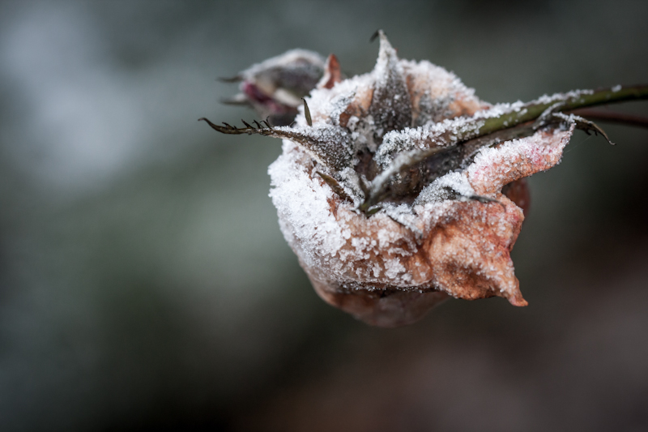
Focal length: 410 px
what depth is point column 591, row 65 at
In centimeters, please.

10.9 centimeters

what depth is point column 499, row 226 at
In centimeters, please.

4.1 centimeters

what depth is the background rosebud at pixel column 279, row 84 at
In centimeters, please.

7.7 centimeters

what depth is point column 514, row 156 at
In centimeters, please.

4.3 centimeters

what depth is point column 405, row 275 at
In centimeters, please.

4.3 centimeters

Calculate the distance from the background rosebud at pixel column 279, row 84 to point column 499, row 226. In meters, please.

0.051 meters

